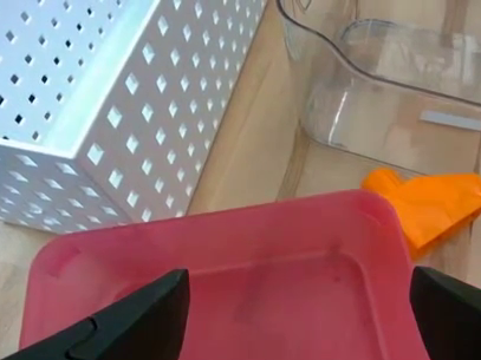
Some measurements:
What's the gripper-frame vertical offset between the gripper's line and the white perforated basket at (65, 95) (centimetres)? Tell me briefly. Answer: About 4.2 cm up.
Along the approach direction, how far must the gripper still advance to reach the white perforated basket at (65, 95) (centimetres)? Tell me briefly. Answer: Approximately 23.8 cm.
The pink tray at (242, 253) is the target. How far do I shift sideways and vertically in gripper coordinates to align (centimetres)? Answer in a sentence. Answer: You'd move 2.6 cm left and 4.8 cm down.
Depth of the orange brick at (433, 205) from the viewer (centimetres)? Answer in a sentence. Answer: It's 22.7 cm away.
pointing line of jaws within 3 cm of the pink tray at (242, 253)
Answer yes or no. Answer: No
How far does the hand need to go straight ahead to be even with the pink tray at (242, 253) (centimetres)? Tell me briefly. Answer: 12.1 cm forward.
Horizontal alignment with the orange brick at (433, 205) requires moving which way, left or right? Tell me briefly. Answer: Right, judging by the image.
